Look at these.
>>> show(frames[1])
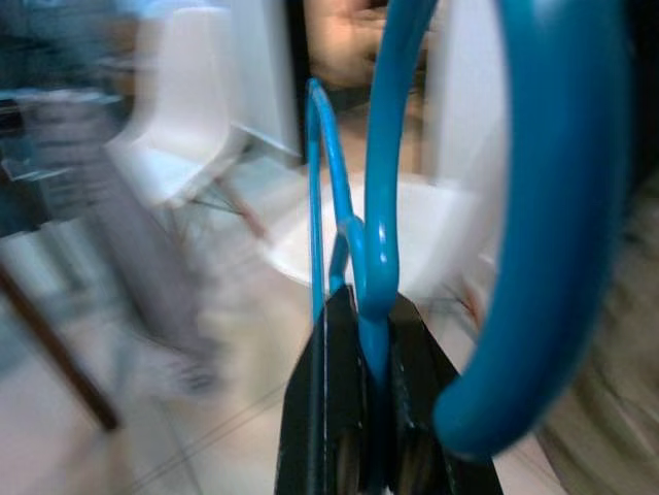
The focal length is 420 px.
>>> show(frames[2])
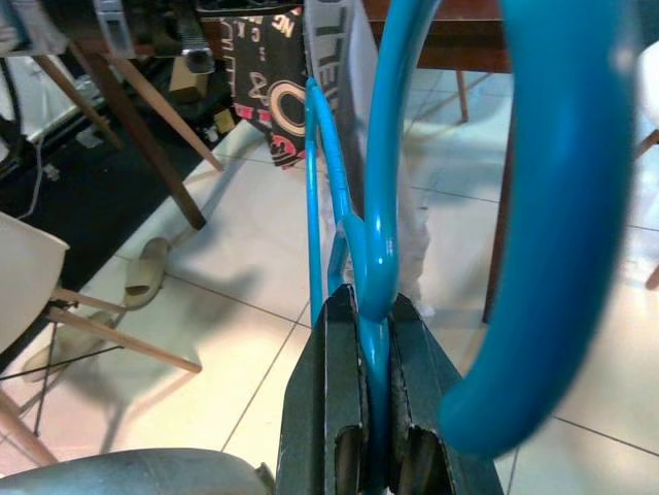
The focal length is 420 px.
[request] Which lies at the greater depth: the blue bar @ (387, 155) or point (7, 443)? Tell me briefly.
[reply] That's point (7, 443).
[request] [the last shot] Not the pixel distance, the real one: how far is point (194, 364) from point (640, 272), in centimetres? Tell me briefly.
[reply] It comes to 103.7 centimeters.
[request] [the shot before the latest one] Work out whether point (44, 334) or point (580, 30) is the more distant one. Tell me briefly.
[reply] Looks like point (44, 334).
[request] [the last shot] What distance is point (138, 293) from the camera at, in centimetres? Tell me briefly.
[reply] I'd say 117.2 centimeters.
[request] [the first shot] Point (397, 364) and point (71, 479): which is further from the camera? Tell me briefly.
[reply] It would be point (71, 479).
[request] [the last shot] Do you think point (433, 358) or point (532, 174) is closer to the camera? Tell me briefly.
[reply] Point (532, 174) sits closer.
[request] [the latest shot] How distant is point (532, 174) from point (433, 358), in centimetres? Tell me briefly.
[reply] Roughly 4.0 centimeters.
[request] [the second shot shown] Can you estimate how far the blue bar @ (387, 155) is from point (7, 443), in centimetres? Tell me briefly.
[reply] Around 129.1 centimeters.
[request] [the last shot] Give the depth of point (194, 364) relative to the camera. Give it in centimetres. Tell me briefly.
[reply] 99.0 centimeters from the camera.
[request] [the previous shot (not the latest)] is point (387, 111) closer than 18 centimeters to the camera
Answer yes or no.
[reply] yes
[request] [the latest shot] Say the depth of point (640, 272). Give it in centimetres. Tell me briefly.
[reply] Looks like 91.3 centimeters.
